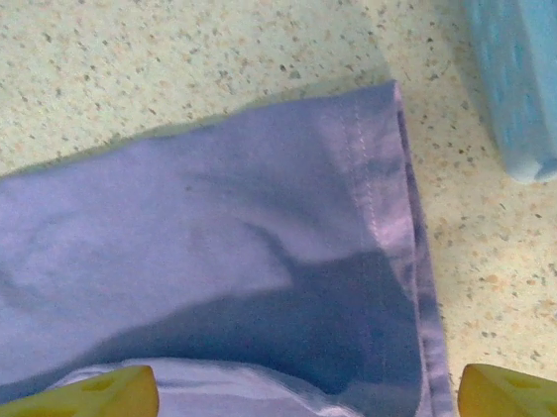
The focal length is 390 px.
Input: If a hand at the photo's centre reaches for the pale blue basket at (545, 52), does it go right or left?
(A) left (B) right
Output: B
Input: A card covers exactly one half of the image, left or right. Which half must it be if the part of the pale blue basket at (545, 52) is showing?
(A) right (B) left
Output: B
